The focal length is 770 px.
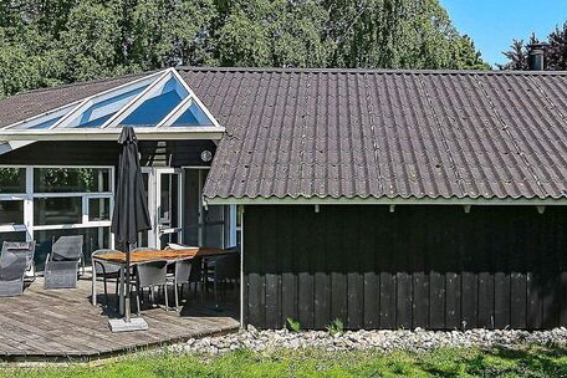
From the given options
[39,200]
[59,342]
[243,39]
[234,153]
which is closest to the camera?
[59,342]

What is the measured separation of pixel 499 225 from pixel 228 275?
477 cm

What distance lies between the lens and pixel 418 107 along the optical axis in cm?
1420

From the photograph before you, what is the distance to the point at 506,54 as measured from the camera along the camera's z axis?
30.7 m

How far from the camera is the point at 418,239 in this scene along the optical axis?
11.2 m

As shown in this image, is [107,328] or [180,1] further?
[180,1]

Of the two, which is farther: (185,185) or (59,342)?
(185,185)

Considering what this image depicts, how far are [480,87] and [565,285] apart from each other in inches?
216

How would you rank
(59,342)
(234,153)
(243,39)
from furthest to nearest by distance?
(243,39), (234,153), (59,342)

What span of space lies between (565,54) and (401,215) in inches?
790

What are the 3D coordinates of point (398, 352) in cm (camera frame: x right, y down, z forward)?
(151, 212, 1001)

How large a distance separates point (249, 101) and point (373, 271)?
4857 mm

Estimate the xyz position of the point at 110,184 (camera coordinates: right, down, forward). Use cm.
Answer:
(-346, -10, 1593)

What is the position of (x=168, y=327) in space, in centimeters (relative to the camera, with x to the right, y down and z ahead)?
(-158, 192, 1101)

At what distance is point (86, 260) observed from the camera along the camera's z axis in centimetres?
1640

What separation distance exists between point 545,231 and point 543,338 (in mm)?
1556

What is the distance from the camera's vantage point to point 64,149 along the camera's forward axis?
15.3 m

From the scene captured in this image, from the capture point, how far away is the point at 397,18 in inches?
1129

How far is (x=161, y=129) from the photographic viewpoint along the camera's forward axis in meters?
13.2

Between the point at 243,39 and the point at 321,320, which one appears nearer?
the point at 321,320

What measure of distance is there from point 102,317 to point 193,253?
1.69 meters

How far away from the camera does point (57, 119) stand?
45.8 ft

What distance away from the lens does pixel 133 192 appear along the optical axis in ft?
35.4
